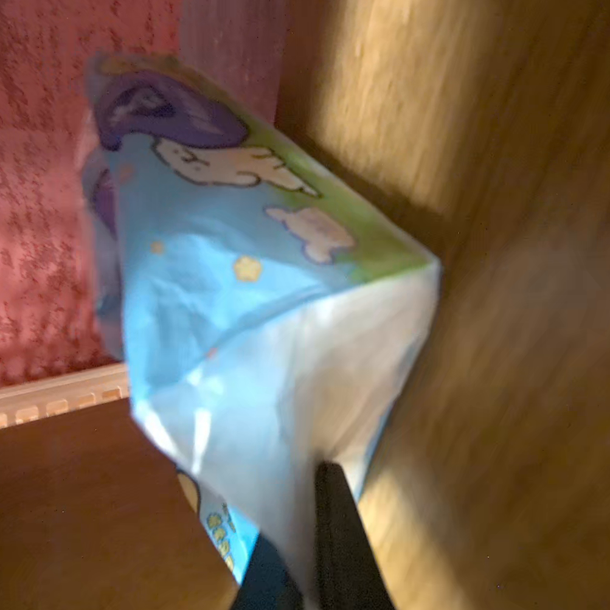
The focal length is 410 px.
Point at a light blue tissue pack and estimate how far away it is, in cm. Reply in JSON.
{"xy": [263, 233], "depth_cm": 7.9}
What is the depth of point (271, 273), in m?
0.073
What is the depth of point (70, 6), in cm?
31.0
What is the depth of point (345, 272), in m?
0.075
